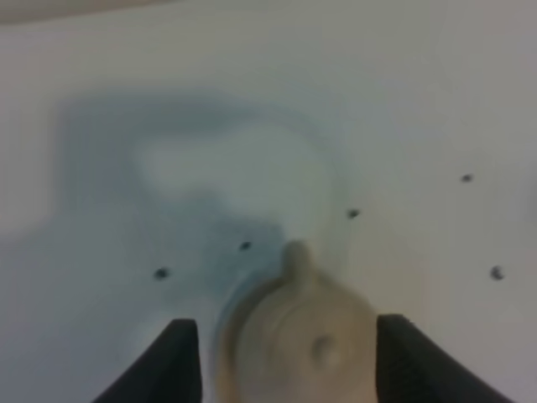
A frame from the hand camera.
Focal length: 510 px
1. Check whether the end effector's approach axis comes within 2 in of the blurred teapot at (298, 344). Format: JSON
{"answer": false}
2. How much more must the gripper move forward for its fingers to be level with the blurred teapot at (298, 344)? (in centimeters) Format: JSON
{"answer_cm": 10.7}
